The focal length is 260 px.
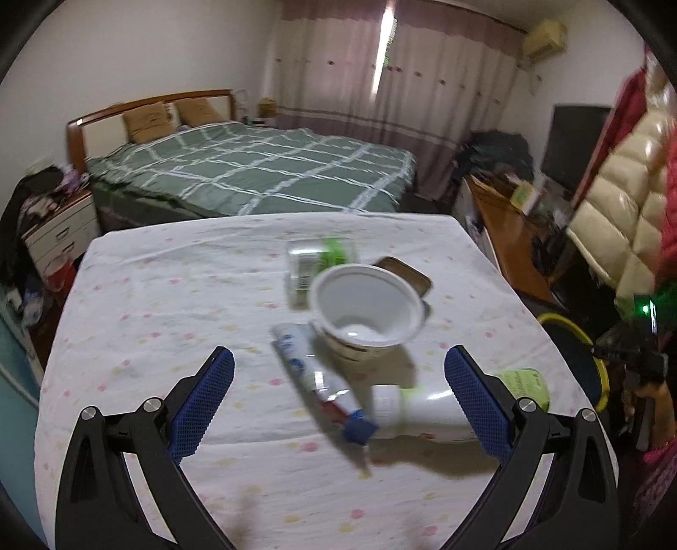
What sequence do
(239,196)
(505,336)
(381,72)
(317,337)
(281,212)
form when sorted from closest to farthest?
1. (317,337)
2. (505,336)
3. (281,212)
4. (239,196)
5. (381,72)

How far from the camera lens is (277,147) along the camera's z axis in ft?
5.212

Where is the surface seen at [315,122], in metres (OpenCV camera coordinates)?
(-0.244, -1.914, 2.780)

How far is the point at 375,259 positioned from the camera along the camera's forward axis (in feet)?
1.166

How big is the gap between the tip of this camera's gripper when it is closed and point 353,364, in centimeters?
9.8

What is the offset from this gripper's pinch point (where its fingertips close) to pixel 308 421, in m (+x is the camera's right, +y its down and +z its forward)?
(-0.020, 0.073, 0.045)

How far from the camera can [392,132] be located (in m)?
2.596

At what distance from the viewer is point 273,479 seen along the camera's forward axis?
13.5 cm

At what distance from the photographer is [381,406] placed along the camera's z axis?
15.5 cm

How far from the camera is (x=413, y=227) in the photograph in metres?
0.408

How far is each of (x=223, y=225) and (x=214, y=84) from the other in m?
2.863

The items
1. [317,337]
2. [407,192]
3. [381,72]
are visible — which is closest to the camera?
[317,337]

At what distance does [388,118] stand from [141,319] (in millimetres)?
3082

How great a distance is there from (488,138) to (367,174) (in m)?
1.733

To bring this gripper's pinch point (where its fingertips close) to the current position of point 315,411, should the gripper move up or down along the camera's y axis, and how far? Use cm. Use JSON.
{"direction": "down", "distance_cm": 6.7}

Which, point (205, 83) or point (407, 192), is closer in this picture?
point (407, 192)

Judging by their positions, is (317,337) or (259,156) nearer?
(317,337)

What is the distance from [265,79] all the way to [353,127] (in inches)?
56.22

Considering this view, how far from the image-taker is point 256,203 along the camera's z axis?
2.826 ft

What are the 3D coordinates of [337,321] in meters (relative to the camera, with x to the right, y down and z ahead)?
(0.002, 0.041, 0.249)

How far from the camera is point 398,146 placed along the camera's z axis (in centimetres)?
264.9

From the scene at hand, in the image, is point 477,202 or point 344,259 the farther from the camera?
point 477,202

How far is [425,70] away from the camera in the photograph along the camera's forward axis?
2.053 m

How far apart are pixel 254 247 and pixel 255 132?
87.98 inches

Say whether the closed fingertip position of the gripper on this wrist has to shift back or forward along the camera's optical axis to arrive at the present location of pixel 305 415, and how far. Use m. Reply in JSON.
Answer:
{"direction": "forward", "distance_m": 0.049}

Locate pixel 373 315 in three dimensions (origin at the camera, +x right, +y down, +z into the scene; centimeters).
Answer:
(3.8, 3.6, 25.2)

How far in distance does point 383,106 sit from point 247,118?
5.558ft
